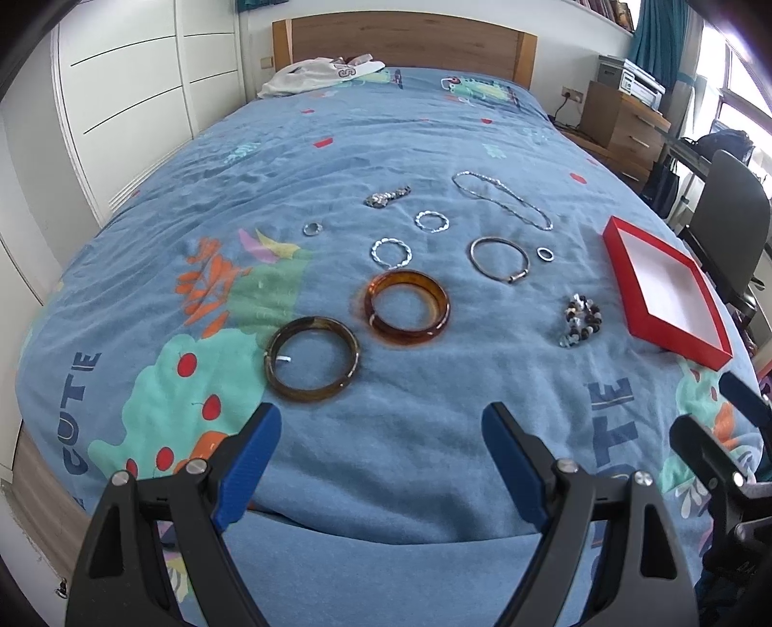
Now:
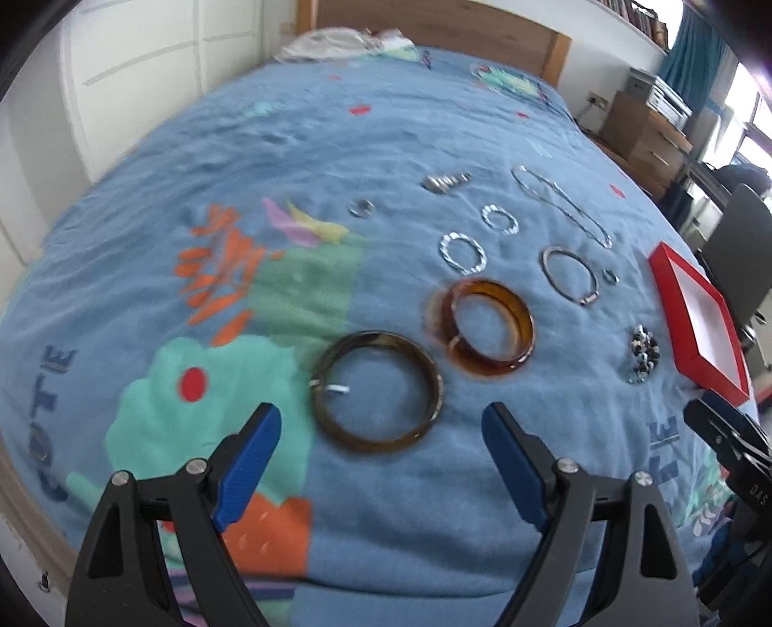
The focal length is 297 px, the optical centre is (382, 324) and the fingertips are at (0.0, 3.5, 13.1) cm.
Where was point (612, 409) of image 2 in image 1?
[534, 369]
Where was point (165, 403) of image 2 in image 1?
[166, 380]
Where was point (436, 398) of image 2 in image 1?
[353, 361]
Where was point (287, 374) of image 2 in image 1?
[250, 352]
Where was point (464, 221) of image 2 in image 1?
[395, 227]
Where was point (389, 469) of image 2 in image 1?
[314, 413]
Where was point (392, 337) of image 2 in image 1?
[324, 320]
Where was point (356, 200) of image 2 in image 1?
[308, 223]
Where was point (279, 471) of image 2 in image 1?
[233, 414]
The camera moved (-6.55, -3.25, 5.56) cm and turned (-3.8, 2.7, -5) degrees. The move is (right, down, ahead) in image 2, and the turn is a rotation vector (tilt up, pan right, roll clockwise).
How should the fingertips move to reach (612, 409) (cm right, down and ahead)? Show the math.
Match in image 1: (534, 369)
Lens distortion: too large to triangulate
Depth ≈ 17.1 cm
Right of the camera ≈ 17.7 cm
Down from the camera ≈ 6.5 cm
From the fingertips = (right, down, depth) − fingertips = (17.7, 6.5, 17.1) − (0.0, 3.5, 13.1) = (17.7, 3.0, 4.0) cm
Between the fingers? no
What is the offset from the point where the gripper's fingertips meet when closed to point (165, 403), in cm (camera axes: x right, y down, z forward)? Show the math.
Match in image 1: (166, 380)
Lens distortion: too large to triangulate
Depth ≈ 14.9 cm
Right of the camera ≈ -14.0 cm
Down from the camera ≈ 5.1 cm
From the fingertips = (right, down, depth) − fingertips = (-14.0, 5.1, 14.9) − (0.0, 3.5, 13.1) = (-14.0, 1.6, 1.8) cm
Between the fingers? no
